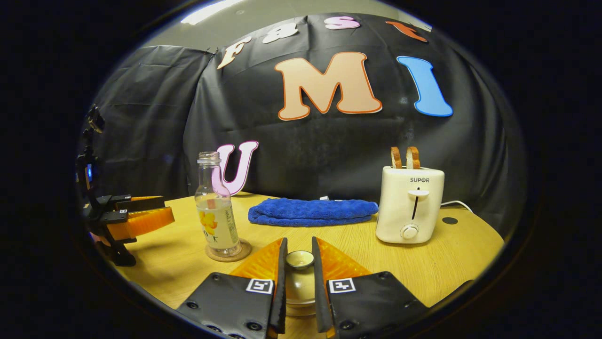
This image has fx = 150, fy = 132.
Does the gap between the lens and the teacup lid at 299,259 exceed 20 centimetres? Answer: Nope.
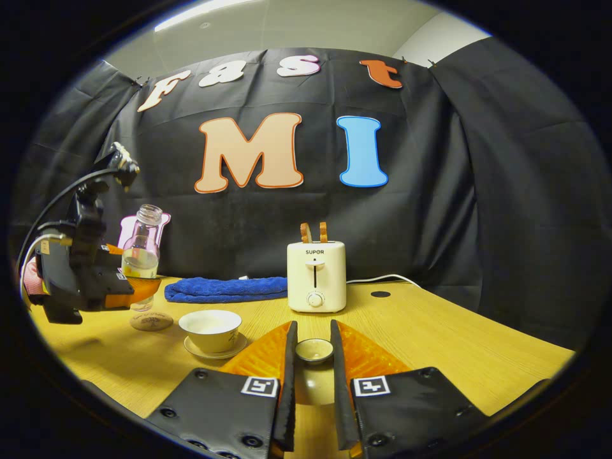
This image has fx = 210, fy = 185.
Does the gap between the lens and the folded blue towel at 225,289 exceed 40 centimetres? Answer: Yep.
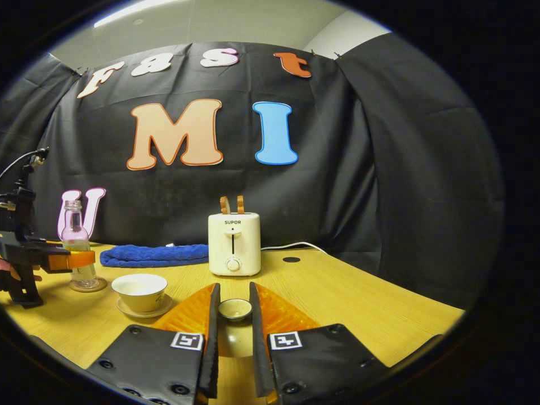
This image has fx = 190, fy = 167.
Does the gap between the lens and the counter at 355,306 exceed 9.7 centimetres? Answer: Yep.
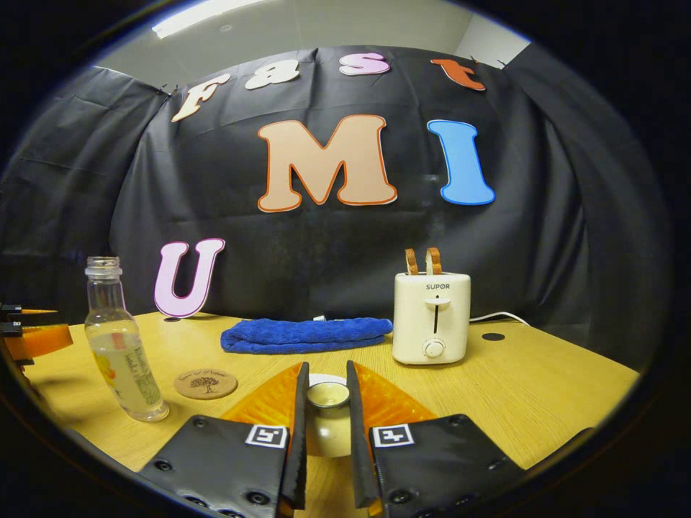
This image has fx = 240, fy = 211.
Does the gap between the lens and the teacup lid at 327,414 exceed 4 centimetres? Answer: Yep.
